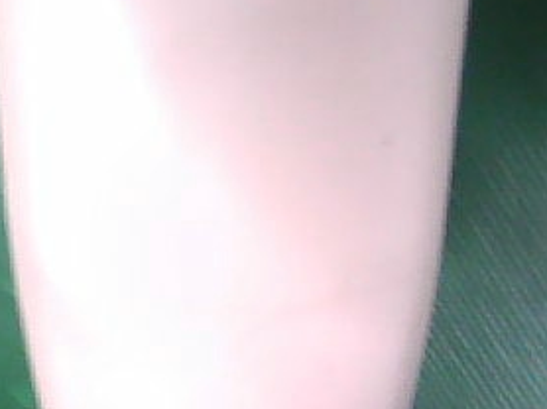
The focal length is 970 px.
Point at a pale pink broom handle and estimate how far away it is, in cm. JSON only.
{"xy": [213, 205], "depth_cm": 7.9}
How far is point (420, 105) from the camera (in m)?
0.081
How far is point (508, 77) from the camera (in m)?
0.138
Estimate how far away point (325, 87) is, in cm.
7.7
